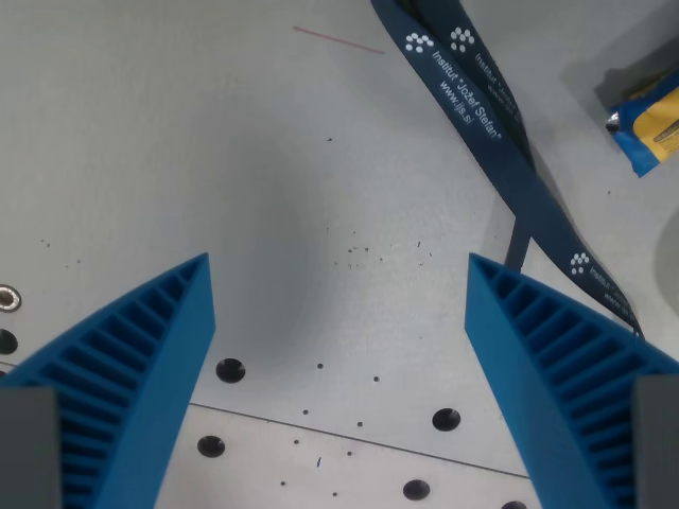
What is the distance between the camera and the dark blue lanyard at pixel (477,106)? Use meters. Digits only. 0.323
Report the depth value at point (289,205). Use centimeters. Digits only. 35.1
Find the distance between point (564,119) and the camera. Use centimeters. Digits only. 33.2
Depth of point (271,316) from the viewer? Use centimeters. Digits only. 38.0
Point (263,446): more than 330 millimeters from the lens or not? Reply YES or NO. YES
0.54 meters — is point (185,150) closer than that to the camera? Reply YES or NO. YES
